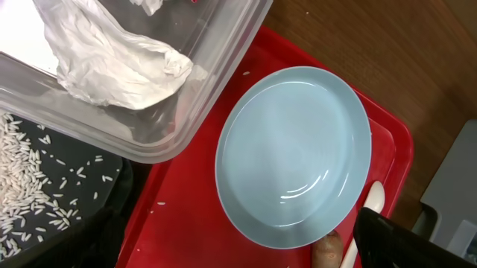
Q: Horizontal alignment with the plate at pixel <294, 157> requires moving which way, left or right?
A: right
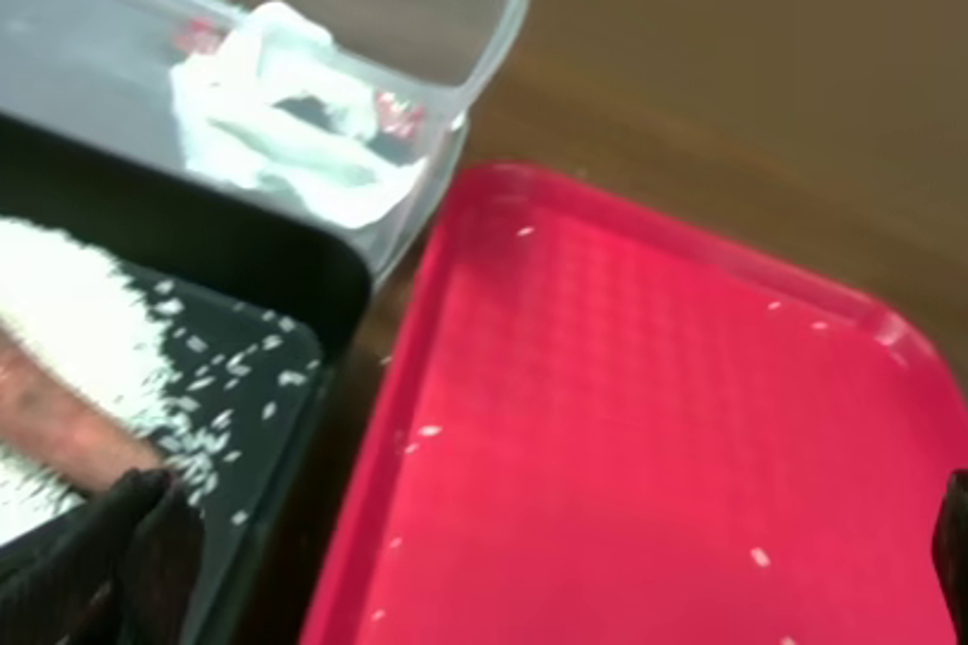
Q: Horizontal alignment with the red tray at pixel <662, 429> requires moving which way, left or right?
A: right
